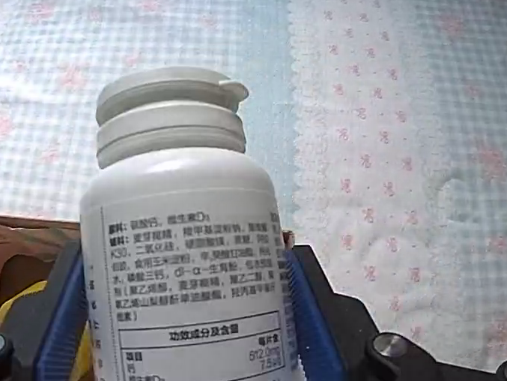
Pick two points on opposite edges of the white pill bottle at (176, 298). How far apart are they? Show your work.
Physical span ≈ 4.4 cm
Edges: (88, 308), (289, 286)
Span in pixels = √((289 - 88)² + (308 - 286)²) = 202 px
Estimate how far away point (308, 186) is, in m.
0.472
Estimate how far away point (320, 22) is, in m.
0.577
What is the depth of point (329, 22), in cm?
57.6
